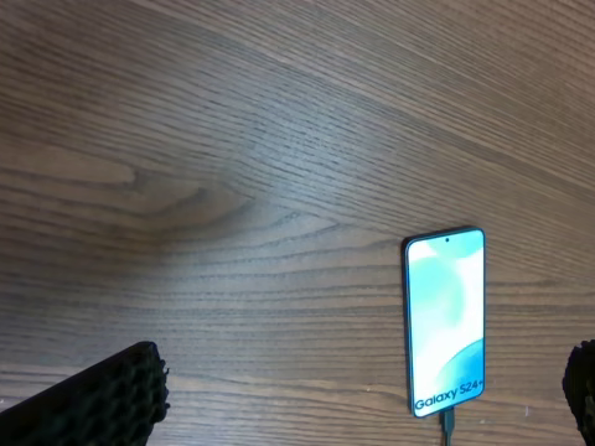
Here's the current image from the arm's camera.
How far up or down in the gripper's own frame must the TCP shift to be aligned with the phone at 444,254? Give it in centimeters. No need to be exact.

down by 9

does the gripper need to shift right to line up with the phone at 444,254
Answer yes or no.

yes

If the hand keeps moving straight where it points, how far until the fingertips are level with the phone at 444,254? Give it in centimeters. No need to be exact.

20

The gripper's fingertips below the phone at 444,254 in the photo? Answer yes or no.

yes

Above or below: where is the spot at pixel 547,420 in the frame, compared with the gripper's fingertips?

below

